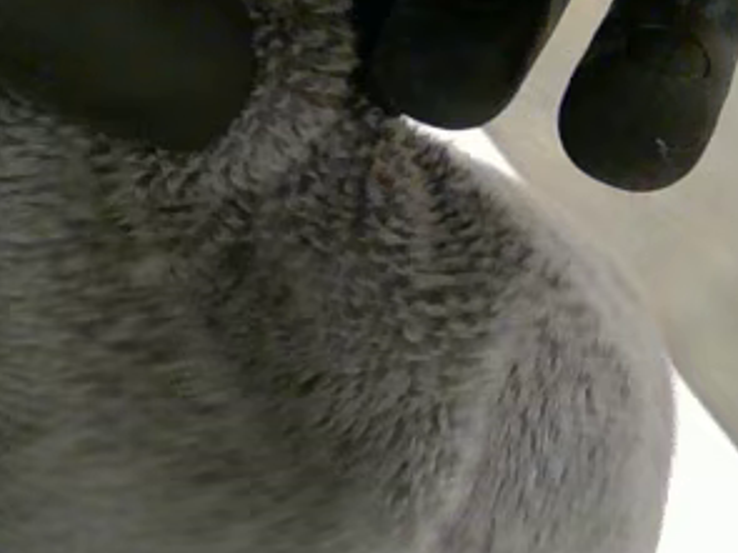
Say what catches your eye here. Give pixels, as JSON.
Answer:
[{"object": "grey towel", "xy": [158, 451]}]

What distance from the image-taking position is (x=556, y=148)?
0.694 metres

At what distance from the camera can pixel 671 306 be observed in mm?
645

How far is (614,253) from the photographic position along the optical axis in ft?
2.190

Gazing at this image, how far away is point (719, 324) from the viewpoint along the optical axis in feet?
2.063

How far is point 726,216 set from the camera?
0.626 m
